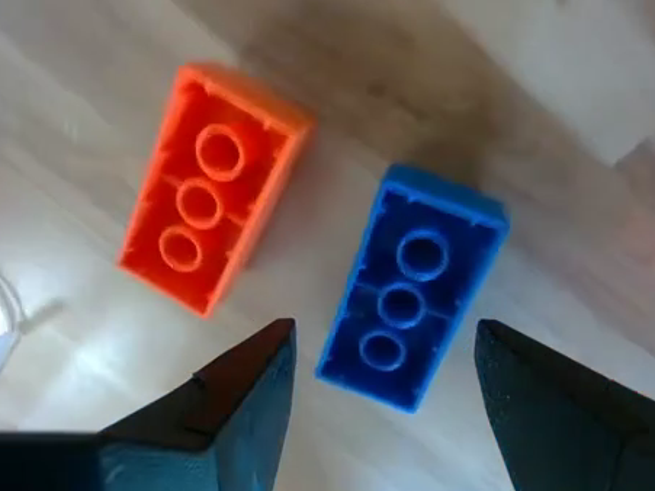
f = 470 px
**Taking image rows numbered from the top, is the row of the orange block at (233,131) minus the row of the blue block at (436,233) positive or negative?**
negative

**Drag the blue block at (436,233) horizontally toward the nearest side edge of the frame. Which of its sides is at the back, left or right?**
left

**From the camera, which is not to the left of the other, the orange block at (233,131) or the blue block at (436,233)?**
the blue block

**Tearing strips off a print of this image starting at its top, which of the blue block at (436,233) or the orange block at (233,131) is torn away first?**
the orange block

